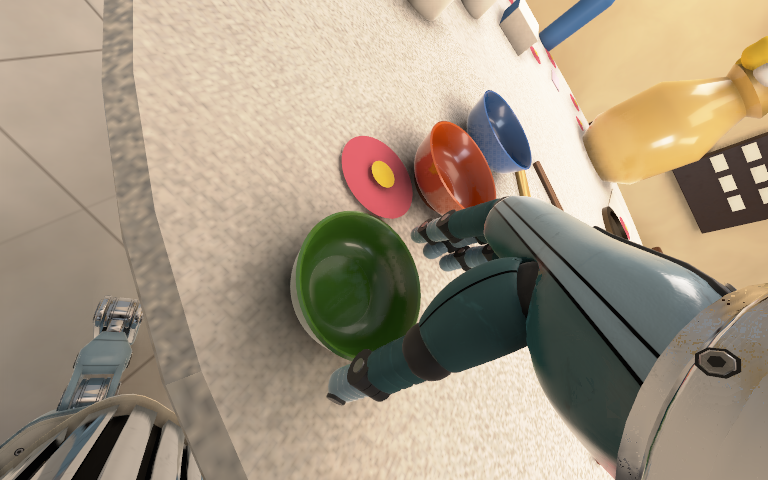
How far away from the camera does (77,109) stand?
0.74m

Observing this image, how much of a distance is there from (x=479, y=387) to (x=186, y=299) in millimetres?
224

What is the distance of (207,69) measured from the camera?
6.61 inches

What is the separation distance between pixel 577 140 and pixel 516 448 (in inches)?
37.89

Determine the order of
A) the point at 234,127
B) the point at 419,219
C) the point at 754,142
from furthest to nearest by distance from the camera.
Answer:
the point at 754,142 → the point at 419,219 → the point at 234,127

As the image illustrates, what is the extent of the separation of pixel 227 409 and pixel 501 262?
13.2cm

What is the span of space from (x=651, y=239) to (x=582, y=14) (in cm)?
232.7

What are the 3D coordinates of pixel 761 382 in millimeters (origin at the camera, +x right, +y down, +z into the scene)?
(40, 15, 30)

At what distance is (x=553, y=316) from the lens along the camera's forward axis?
0.06 meters

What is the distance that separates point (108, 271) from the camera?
682 mm

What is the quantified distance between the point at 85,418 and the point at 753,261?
3.71 metres

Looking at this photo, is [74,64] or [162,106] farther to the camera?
[74,64]

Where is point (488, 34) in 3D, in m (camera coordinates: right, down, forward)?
(0.221, -0.435, 0.599)

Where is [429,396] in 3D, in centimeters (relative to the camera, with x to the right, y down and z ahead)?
(3.2, 11.1, 20.0)

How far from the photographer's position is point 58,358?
1.947ft

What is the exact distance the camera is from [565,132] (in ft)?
2.67

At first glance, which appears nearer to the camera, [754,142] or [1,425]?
[1,425]

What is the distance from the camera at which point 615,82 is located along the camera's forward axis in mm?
1975

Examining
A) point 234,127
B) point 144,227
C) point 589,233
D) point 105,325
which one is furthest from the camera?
point 105,325

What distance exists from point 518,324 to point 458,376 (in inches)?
7.04

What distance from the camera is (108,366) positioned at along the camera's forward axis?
0.46 m

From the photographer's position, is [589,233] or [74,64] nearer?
[589,233]

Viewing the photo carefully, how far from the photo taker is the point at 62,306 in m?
0.62
